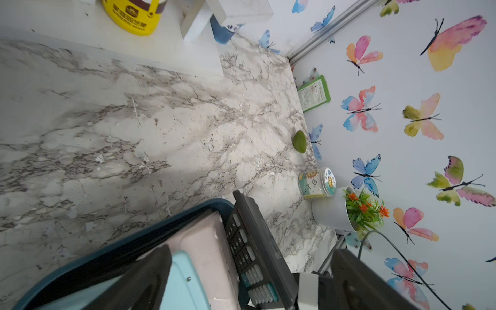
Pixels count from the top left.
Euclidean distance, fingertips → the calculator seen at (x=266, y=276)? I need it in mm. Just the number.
103
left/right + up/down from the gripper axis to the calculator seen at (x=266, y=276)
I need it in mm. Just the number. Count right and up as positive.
16, -91
